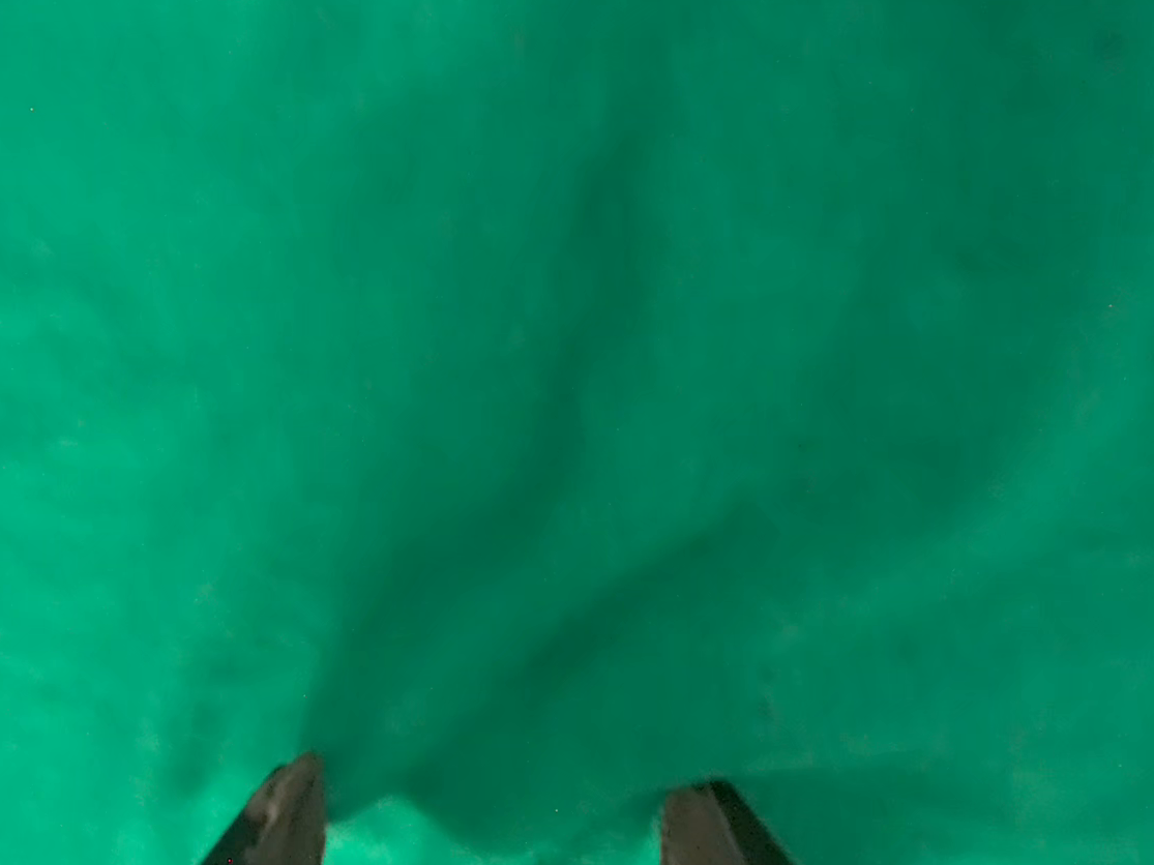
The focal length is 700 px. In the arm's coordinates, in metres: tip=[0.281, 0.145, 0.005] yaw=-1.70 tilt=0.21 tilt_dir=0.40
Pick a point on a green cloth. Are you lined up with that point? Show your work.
Green cloth: at (556, 293)
Where the gripper would land: (499, 800)
Error right in the picture ≈ 0.006 m
Error up in the picture ≈ 0.065 m
Picture right, in the arm's axes = (cos(yaw), sin(yaw)) = (cos(-1.70), sin(-1.70)) = (-0.129, -0.992)
Picture up, in the arm's axes = (-sin(yaw), cos(yaw)) = (0.992, -0.129)
Move = error right * picture right + error up * picture up = 0.006 * (-0.129, -0.992) + 0.065 * (0.992, -0.129) = (0.064, -0.014) m
Goal = tip + move = (0.281, 0.145) + (0.064, -0.014) = (0.345, 0.131) m
Length of the move = sqrt(0.064^2 + (-0.014)^2) = 0.066 m
Lined up (within 0.02 m)? 0.066 >= 0.02, so no
